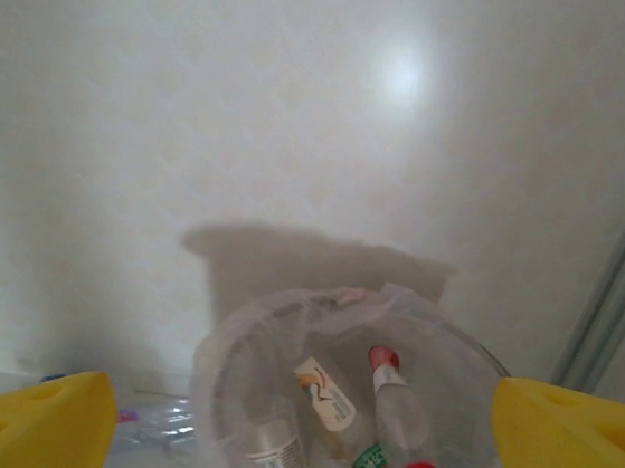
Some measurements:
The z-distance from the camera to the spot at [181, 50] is 0.408 m.
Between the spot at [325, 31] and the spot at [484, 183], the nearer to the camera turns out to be the spot at [325, 31].
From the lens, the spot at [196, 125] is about 0.446 m away.
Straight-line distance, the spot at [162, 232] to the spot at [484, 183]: 0.365 m.
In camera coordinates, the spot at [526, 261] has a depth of 0.506 m.
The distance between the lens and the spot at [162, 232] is 0.519 m.
